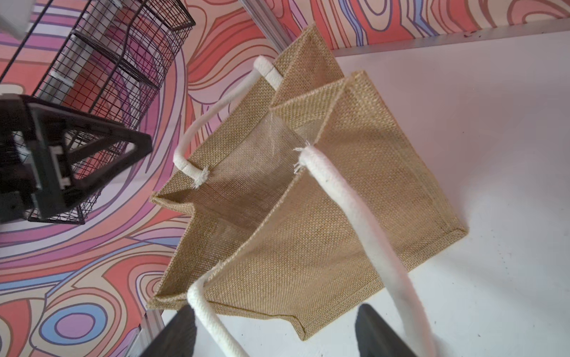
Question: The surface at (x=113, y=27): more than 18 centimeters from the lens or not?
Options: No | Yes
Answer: Yes

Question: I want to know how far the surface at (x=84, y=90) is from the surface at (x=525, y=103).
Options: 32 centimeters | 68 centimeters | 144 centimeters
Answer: 68 centimeters

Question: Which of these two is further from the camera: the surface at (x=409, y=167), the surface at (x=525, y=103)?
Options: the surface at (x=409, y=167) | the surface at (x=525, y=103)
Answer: the surface at (x=525, y=103)

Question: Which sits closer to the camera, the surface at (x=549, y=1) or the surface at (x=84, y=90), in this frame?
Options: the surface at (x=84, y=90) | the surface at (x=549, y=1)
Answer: the surface at (x=549, y=1)

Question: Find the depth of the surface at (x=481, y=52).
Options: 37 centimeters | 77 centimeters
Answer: 37 centimeters

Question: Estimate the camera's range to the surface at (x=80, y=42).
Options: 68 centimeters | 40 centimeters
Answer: 40 centimeters

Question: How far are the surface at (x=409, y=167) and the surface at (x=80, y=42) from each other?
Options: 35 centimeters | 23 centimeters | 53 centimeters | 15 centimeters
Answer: 53 centimeters

